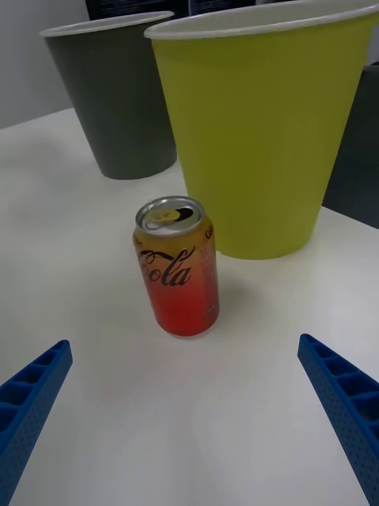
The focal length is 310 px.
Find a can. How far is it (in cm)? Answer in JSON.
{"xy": [178, 266], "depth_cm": 24.4}
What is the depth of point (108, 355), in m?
0.303
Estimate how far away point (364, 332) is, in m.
0.298
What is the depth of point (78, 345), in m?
0.313
